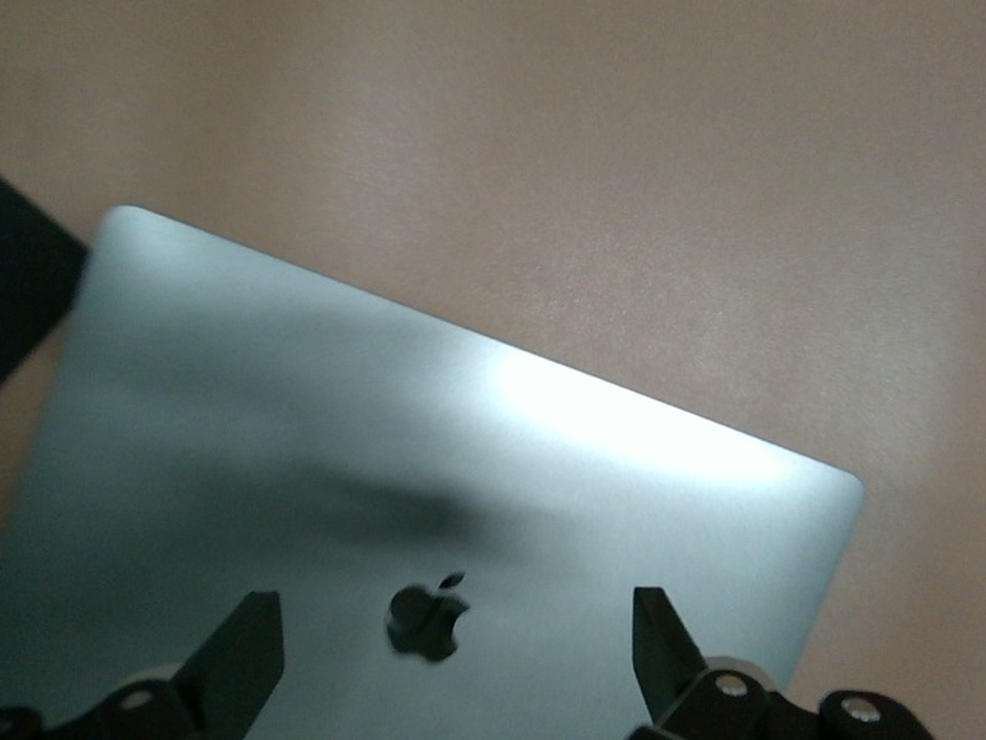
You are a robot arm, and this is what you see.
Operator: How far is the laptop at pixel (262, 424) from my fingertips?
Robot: It measures 102 mm.
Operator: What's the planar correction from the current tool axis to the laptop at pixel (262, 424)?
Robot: It's 75 mm left and 40 mm up in the gripper's frame.
